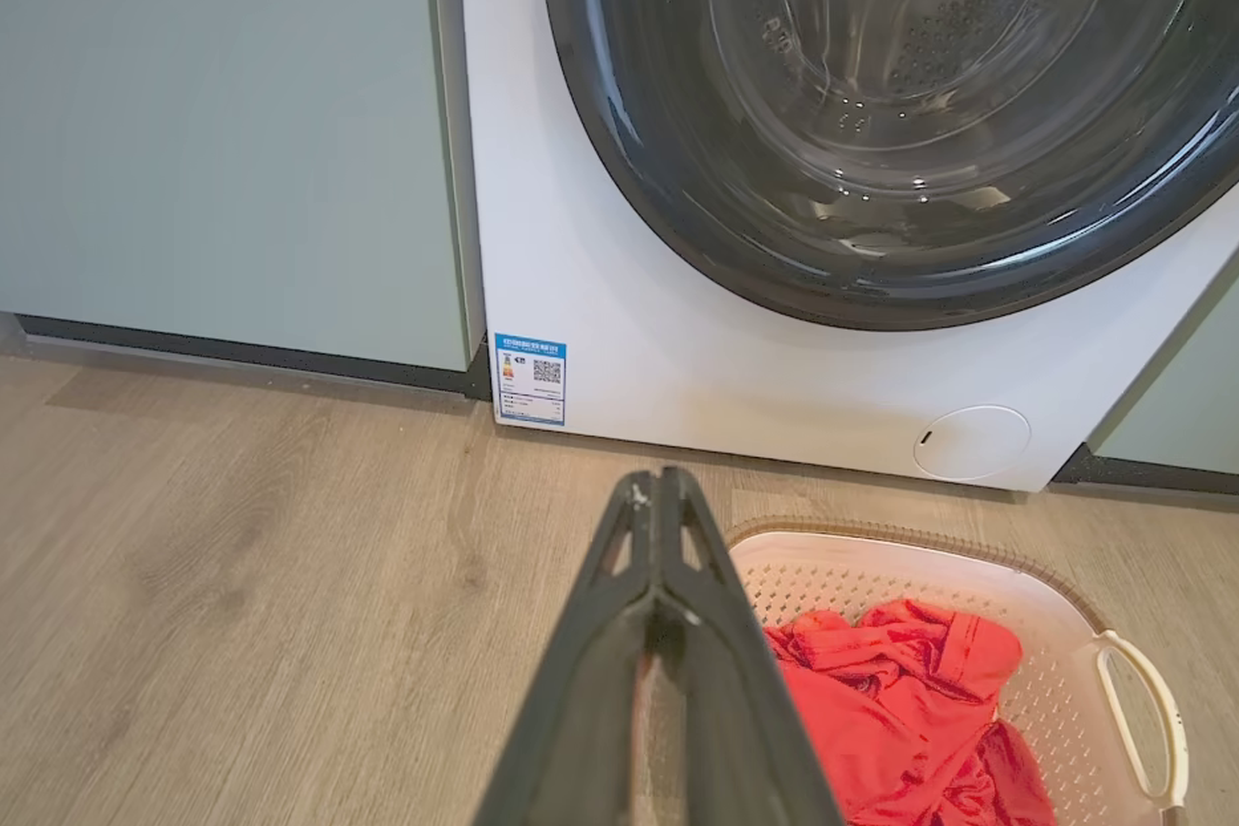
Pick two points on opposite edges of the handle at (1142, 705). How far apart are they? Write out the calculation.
True size ≈ 10.3 cm
Opposite edges: (1117, 635), (1179, 806)
Size in pixels = √((1179 - 1117)² + (806 - 635)²) = 182 px
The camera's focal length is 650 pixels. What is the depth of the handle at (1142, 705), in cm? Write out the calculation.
Depth = focal length · true size / size in pixels = 650 · 10.3 / 182 = 36.8 cm
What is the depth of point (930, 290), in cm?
49.8
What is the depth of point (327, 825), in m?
0.429
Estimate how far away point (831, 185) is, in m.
0.481
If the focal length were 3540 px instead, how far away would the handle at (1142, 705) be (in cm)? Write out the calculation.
Depth = focal length · true size / size in pixels = 3540 · 10.3 / 182 = 200.3 cm
